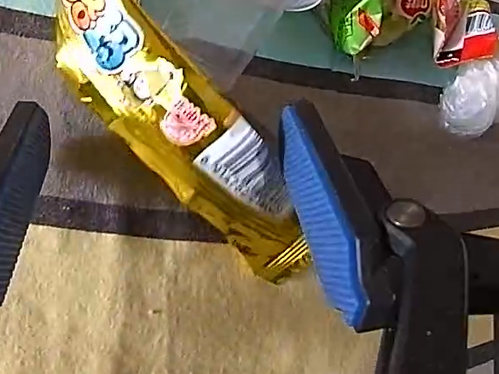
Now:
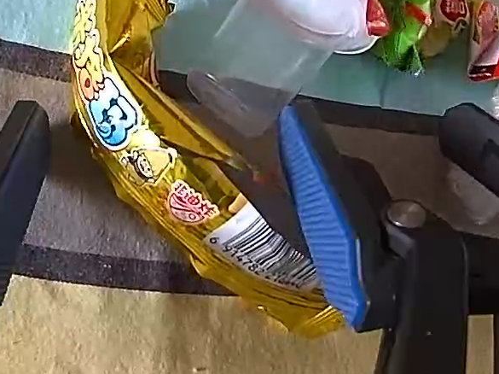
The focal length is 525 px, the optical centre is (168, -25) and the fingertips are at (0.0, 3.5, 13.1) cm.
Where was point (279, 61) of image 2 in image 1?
[236, 21]
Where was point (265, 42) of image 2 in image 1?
[223, 4]
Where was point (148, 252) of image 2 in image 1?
[105, 195]
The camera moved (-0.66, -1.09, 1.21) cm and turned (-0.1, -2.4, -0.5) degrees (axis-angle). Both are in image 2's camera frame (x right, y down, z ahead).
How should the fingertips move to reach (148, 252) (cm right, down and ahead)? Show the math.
In image 1: (105, 195)
Lens distortion: too large to triangulate
Depth by eye ~ 11.4 cm
Right of the camera ~ -0.5 cm
Down from the camera ~ 6.7 cm
From the fingertips = (right, down, depth) - fingertips = (-0.5, 6.7, 11.4) - (0.0, 3.5, 13.1) = (-0.5, 3.2, -1.7) cm
If I closed now, would that point be between the fingertips? no
